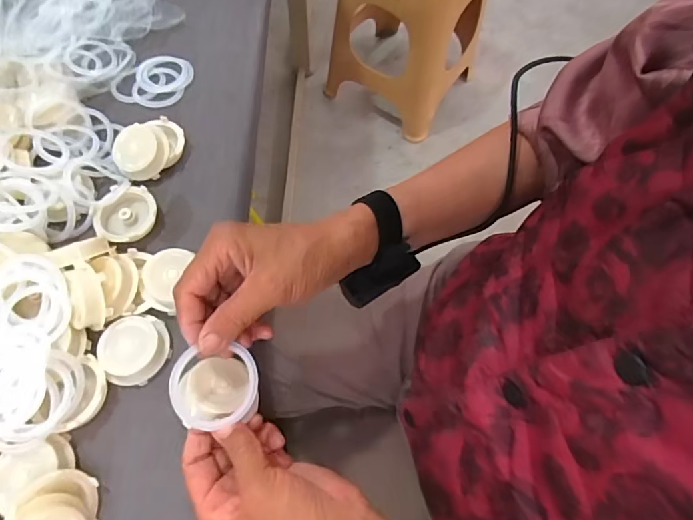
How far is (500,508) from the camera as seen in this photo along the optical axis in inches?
14.33

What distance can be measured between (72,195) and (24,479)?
0.236 metres

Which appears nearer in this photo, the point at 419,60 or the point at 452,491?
the point at 452,491

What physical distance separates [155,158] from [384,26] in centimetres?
123.9

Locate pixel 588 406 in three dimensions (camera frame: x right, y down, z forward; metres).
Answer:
(0.119, 0.072, 0.240)

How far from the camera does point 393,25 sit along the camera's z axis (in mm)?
1484

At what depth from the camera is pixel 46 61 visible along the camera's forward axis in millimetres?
507

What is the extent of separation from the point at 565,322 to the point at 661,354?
0.217 ft

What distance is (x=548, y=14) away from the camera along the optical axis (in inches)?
62.26

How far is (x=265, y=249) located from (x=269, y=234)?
1.2cm

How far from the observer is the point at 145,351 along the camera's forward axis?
15.34 inches

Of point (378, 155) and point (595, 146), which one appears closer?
point (595, 146)

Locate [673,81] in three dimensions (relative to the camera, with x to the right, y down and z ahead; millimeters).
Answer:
(180, -99, 254)

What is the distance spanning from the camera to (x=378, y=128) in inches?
54.29

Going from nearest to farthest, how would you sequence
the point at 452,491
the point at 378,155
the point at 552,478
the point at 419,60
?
the point at 552,478 < the point at 452,491 < the point at 419,60 < the point at 378,155

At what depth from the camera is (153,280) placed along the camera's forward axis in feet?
1.339

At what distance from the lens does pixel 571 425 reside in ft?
0.819

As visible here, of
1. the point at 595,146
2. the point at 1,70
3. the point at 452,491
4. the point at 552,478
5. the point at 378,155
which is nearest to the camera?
the point at 552,478

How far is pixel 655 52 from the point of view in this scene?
262 millimetres

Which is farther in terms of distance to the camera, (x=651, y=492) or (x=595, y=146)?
(x=595, y=146)

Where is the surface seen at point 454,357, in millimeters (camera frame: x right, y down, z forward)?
(95, 85, 425)

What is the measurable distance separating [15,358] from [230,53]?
39.0 cm

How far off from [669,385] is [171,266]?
1.186ft
